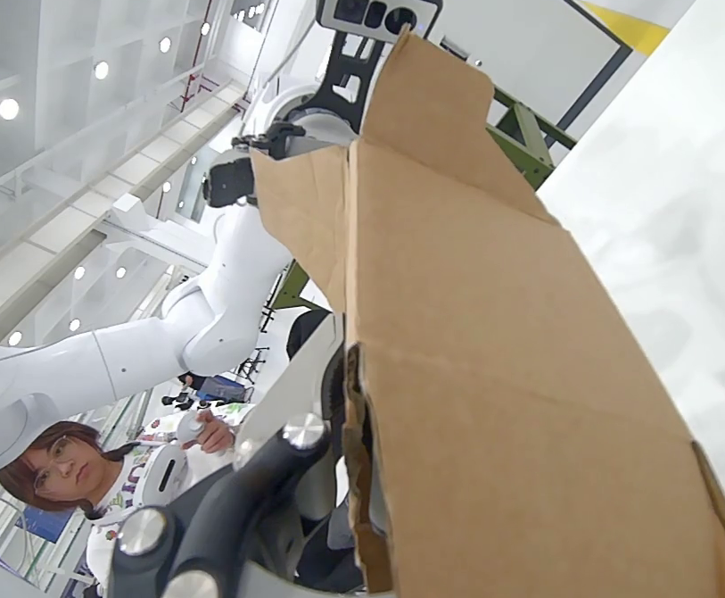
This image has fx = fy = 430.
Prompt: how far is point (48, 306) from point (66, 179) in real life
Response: 1.61 m

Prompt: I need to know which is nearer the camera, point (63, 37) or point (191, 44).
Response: Point (63, 37)

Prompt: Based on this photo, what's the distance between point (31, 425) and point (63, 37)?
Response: 5.42 m

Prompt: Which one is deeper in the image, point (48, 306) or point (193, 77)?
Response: Point (193, 77)

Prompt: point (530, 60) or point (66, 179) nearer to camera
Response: Point (530, 60)

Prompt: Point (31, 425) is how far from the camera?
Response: 0.45 m

